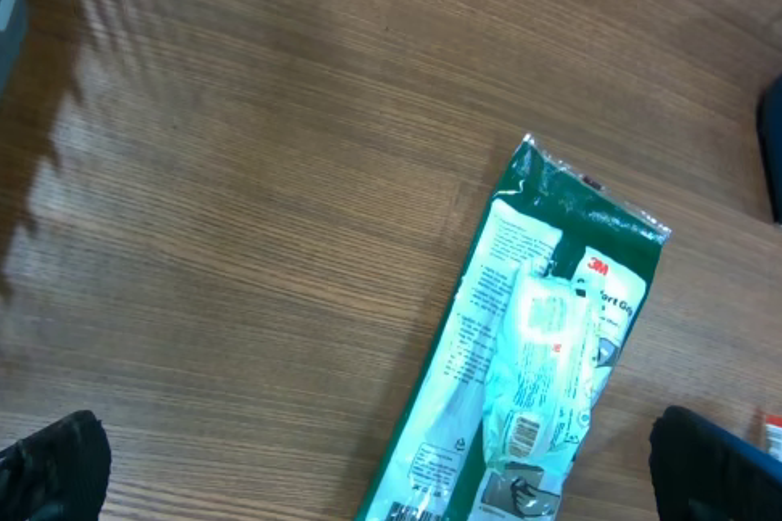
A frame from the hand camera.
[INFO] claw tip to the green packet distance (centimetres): 24.7
